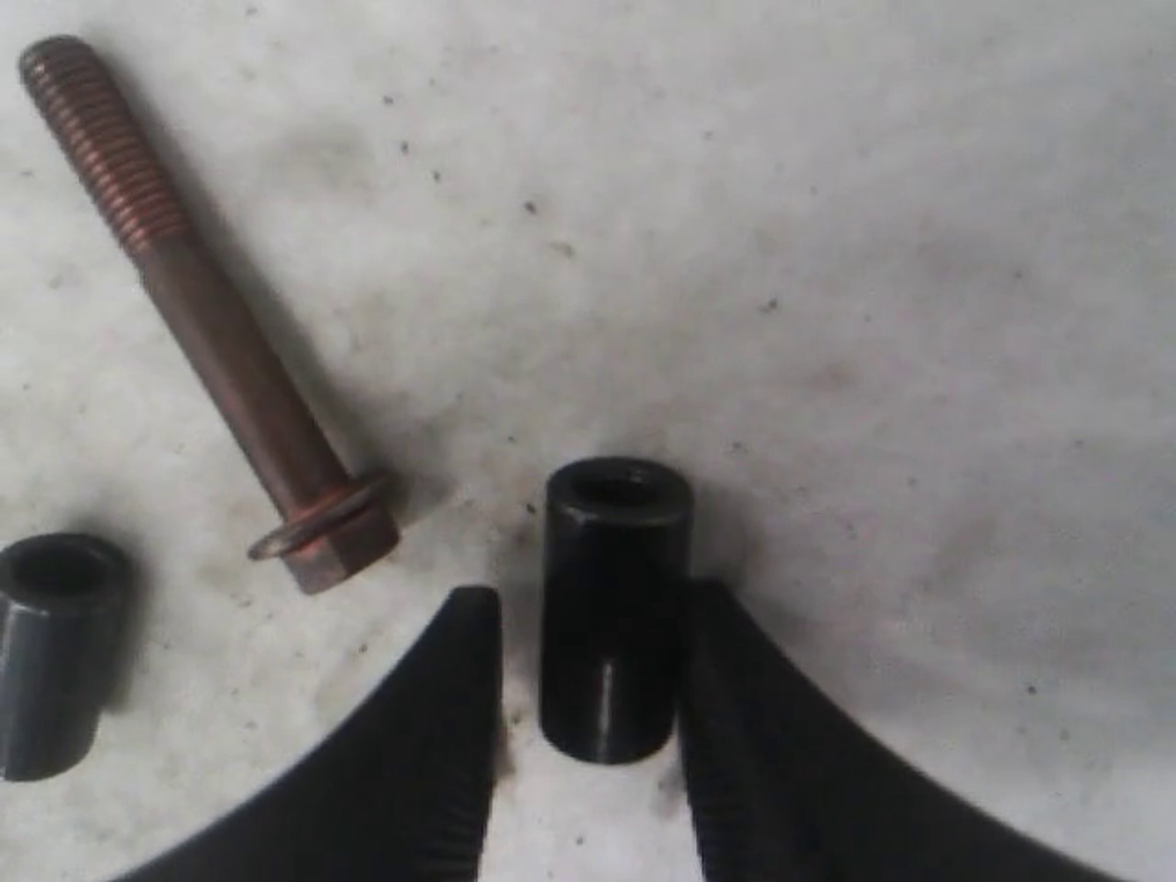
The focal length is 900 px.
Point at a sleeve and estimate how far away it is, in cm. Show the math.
Location: (616, 634)
Edges: (600, 762), (623, 458)
Size in pixels = √((623 − 600)² + (762 − 458)²) = 305 px
Real size ≈ 3.6 cm
Distance from the camera = focal length × real size ÷ size in pixels = 900 × 3.6 ÷ 305 = 10.6 cm
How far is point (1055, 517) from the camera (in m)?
0.103
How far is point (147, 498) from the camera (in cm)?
13.0
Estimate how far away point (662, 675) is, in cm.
10.4
